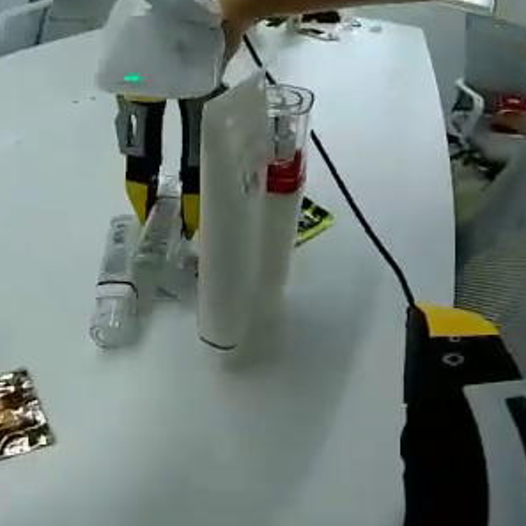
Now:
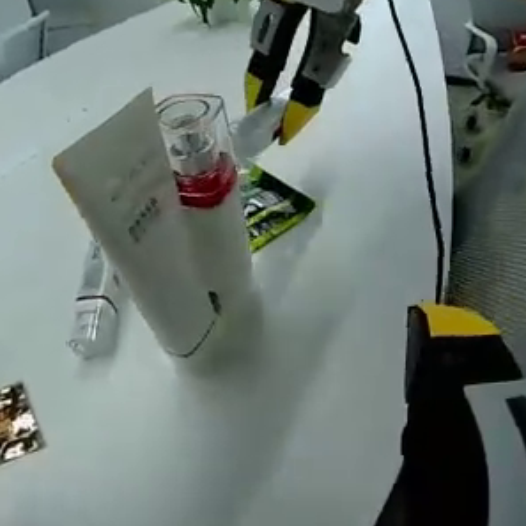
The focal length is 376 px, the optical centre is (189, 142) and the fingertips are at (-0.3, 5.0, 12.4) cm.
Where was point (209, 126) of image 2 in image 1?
[298, 118]
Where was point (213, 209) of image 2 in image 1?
[291, 198]
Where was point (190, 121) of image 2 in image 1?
[281, 107]
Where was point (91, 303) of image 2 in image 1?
[114, 289]
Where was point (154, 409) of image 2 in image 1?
[183, 406]
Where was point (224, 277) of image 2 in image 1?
[274, 272]
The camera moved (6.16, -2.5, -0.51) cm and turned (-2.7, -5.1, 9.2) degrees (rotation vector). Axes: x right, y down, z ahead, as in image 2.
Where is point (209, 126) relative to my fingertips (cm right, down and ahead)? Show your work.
Same point in image 1: (298, 118)
Lens distortion: small
Without the rotation = (298, 118) rotated by (2.7, 5.1, -9.2) degrees = (329, 79)
Disparity in x = 329 - 209 = 120 px
Pixels from centre = 329 - 189 = 140 px
Depth = (focal length · move right - pixels from centre · move ahead) / disparity = (376 · 6.16 - 140 · (-0.51)) / 120 = (2316.16 - (-71.4)) / 120 = 2387.56 / 120 = 19.9 cm
Right of the camera = (x - centre x) · depth / focal length = (209 - 189) · 19.9 / 376 = 1.1 cm
Down from the camera = (y - centre y) · depth / focal length = (126 - 142) · 19.9 / 376 = -0.8 cm
From the fingertips = (right, down, depth) - fingertips = (1.1, -0.8, 19.9) - (-0.3, 5.0, 12.4) = (1.4, -5.8, 7.5) cm
Between the fingers? no
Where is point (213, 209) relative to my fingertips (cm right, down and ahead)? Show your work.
Same point in image 1: (291, 198)
Lens distortion: small
Without the rotation = (291, 198) rotated by (2.7, 5.1, -9.2) degrees = (334, 161)
Disparity in x = 334 - 213 = 121 px
Pixels from centre = 334 - 189 = 145 px
Depth = (focal length · move right - pixels from centre · move ahead) / disparity = (376 · 6.16 - 145 · (-0.51)) / 121 = (2316.16 - (-73.95)) / 121 = 2390.11 / 121 = 19.8 cm
Right of the camera = (x - centre x) · depth / focal length = (213 - 189) · 19.8 / 376 = 1.3 cm
Down from the camera = (y - centre y) · depth / focal length = (209 - 142) · 19.8 / 376 = 3.5 cm
From the fingertips = (right, down, depth) - fingertips = (1.3, 3.5, 19.8) - (-0.3, 5.0, 12.4) = (1.6, -1.5, 7.4) cm
Between the fingers? no
